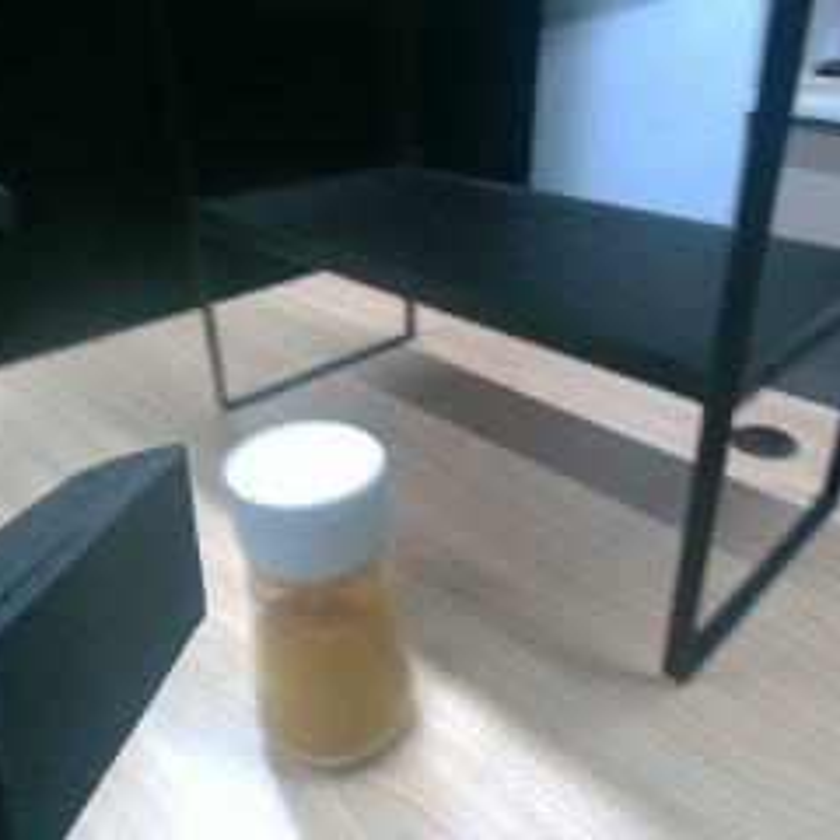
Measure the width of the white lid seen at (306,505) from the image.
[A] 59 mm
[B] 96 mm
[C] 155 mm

[A] 59 mm

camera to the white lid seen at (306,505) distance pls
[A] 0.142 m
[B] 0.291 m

[B] 0.291 m

